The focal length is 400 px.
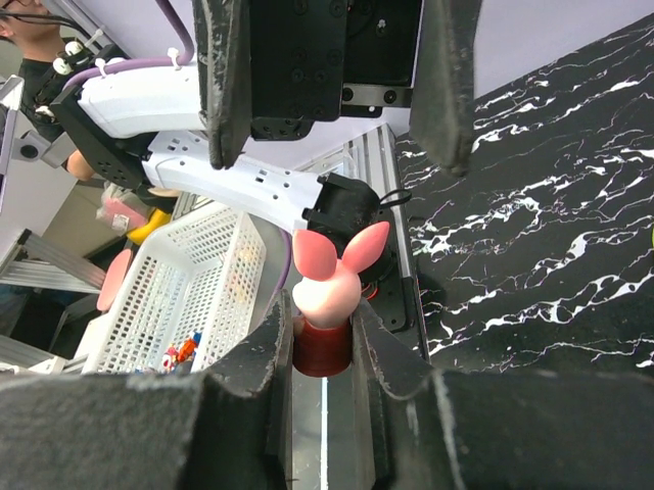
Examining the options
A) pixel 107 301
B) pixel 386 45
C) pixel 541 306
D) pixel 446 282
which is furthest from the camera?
pixel 107 301

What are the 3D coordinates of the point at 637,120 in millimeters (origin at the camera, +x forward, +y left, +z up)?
(451, -349, 146)

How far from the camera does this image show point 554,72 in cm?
56.4

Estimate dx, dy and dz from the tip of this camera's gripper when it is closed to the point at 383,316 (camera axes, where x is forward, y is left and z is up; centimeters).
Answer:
(33.1, -6.5, -6.2)

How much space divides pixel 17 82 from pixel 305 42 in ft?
1.863

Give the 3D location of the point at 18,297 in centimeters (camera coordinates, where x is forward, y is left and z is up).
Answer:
(230.4, 181.8, -28.1)

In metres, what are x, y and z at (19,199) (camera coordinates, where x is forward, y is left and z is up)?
(2.097, 1.649, 0.264)

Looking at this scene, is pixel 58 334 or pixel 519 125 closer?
pixel 519 125

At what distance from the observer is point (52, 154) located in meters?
0.677

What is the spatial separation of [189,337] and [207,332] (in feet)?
0.651

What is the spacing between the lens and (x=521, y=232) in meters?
0.453

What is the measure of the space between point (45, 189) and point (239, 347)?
8.764ft

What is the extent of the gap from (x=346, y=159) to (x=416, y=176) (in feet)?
0.538

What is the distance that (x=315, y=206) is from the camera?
0.428 m

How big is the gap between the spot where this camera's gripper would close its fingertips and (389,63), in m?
0.111

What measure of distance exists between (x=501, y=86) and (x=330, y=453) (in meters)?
0.570

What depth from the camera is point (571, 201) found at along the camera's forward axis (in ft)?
1.445

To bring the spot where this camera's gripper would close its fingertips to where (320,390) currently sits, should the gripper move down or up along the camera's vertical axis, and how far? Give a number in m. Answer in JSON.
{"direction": "down", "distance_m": 0.150}

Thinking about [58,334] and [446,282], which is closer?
[446,282]

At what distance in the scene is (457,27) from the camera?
0.116 m

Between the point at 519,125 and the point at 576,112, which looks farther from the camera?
the point at 519,125

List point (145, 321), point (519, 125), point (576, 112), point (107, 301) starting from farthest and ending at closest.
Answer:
point (107, 301) > point (145, 321) > point (519, 125) > point (576, 112)

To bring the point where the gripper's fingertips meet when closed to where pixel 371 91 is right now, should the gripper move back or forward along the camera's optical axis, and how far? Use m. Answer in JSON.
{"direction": "forward", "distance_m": 0.030}

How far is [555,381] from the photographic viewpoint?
0.034 meters

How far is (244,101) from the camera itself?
0.129 meters

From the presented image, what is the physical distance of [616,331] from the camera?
0.349m

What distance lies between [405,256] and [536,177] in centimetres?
18.6
